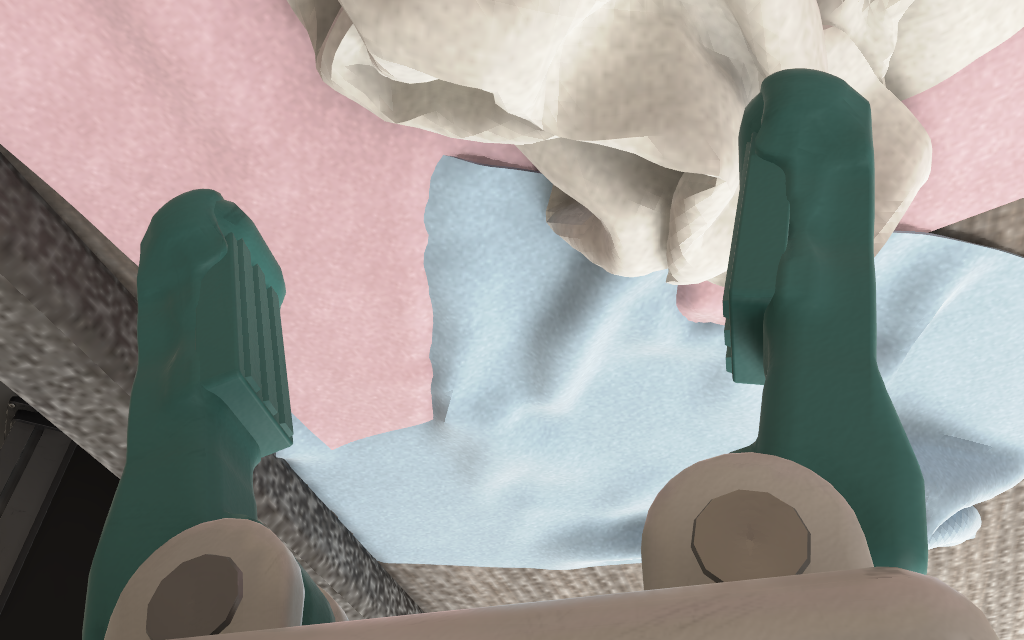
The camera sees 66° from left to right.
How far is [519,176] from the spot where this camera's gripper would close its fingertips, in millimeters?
146

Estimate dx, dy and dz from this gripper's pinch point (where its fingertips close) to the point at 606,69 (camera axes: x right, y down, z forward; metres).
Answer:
(0.026, -0.040, 0.067)

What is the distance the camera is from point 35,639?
622 millimetres

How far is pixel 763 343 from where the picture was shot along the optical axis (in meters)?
0.089

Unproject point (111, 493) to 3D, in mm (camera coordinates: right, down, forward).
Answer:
(-368, 159, 724)

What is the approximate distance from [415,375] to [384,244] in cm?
7.0

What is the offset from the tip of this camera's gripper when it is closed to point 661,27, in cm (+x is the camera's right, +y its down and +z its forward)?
(3.9, -5.0, 6.6)

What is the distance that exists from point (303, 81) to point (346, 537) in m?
0.260

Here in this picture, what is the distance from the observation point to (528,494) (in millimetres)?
404

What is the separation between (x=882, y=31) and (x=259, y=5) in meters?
0.177

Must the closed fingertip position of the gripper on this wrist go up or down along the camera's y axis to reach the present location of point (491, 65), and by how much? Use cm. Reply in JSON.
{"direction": "up", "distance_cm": 3.3}

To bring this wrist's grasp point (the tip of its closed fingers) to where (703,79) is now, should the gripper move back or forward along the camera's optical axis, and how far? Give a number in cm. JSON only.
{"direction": "forward", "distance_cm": 6.5}

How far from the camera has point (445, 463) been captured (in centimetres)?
38.3

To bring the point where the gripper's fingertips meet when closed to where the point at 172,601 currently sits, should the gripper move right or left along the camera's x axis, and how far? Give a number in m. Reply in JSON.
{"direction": "left", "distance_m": 0.028}

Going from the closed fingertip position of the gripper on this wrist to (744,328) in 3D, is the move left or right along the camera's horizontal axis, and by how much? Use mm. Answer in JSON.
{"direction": "right", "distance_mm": 29}

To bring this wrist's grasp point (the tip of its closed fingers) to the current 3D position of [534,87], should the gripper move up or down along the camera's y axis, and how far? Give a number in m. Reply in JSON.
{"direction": "up", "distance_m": 0.031}

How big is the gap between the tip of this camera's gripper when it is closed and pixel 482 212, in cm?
15.4

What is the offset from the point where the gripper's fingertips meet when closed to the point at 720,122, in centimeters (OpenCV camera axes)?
(5.3, -2.7, 6.6)

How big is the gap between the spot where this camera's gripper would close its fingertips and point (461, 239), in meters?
0.162

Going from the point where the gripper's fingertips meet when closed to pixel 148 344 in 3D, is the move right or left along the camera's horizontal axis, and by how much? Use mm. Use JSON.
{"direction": "left", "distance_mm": 45}
